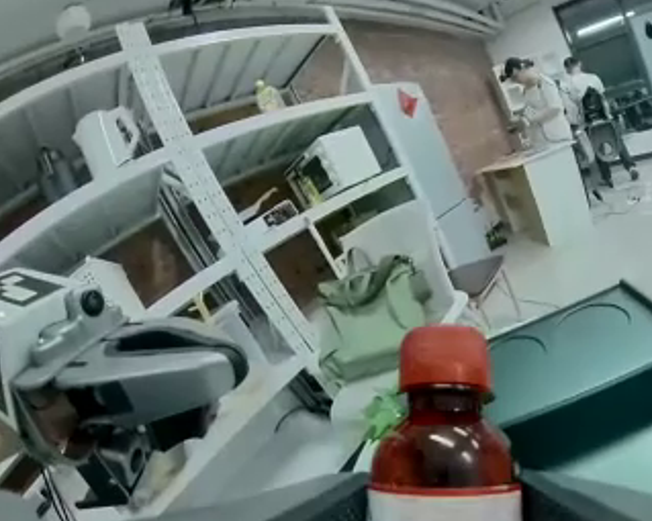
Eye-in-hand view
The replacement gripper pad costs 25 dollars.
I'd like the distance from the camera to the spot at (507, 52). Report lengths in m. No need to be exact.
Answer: Its depth is about 3.6 meters.
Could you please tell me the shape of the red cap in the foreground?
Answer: The red cap is roughly cylindrical.
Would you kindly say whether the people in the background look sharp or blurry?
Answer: Somewhat blurry
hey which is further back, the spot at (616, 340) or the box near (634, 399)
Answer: the spot at (616, 340)
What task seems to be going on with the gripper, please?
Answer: The gripper seems to be holding or picking up a bottle.
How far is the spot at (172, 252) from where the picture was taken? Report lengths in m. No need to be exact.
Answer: Approximately 1.6 meters.
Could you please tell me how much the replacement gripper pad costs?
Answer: 25 dollars
